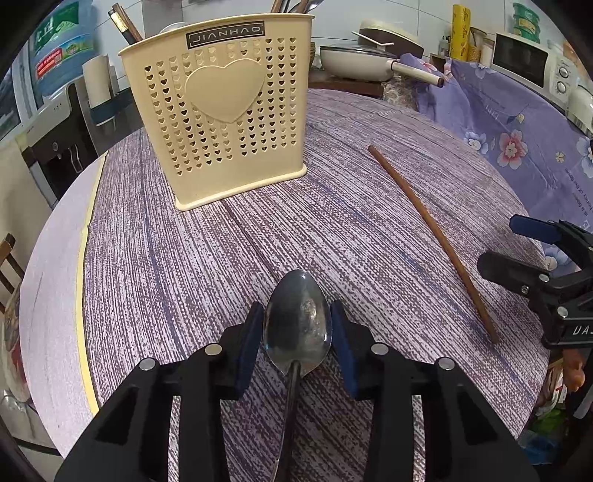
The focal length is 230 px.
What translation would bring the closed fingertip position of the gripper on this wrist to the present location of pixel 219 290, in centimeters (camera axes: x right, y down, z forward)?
(-5.0, -0.8, 0.9)

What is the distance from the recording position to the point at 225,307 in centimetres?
13.2

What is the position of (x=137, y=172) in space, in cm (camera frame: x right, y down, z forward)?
(-22.5, -10.7, 24.9)

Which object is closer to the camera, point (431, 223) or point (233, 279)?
point (233, 279)

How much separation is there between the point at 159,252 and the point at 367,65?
2.525 feet

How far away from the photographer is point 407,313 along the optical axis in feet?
0.413

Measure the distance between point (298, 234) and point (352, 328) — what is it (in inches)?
3.59

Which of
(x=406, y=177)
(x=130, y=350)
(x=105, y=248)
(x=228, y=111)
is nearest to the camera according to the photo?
(x=130, y=350)

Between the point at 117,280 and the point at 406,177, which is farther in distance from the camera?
the point at 406,177

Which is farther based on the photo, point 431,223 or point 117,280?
point 431,223

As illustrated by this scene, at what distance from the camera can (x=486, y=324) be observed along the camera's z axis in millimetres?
112

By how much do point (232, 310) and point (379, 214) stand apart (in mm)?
136

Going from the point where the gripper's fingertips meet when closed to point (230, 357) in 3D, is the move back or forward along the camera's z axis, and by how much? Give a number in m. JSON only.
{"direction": "back", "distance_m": 0.055}

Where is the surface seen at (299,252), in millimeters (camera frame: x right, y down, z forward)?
(2, 3, 157)

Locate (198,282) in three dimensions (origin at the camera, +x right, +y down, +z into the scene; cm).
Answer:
(-6.7, 2.3, 14.3)

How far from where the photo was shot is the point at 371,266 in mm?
148

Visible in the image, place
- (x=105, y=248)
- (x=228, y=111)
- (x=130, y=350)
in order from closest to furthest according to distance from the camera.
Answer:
(x=130, y=350), (x=228, y=111), (x=105, y=248)

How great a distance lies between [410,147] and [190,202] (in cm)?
28.6

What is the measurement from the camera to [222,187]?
0.192m

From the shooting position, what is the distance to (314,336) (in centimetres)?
10.7

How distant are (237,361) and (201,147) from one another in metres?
0.156

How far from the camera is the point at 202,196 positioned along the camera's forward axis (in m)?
0.190

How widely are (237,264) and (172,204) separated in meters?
0.109

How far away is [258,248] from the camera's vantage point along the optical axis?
160 mm

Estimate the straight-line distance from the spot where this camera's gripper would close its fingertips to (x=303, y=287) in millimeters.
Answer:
20

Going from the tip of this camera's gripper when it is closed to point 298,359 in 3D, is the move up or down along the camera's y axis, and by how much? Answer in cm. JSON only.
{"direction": "down", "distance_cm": 2.1}

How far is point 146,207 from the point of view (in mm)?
197
